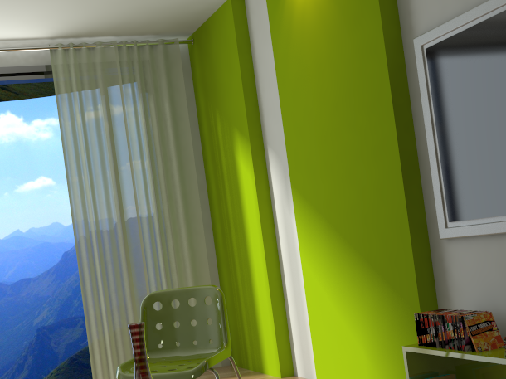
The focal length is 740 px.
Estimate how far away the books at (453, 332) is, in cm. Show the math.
Opposite edges: (416, 328), (499, 331)
Real size ≈ 35.6 cm
Size in pixels = √((499 - 416)² + (331 - 328)²) = 83 px
Distance = focal length · real size / size in pixels = 740 · 35.6 / 83 = 317.4 cm
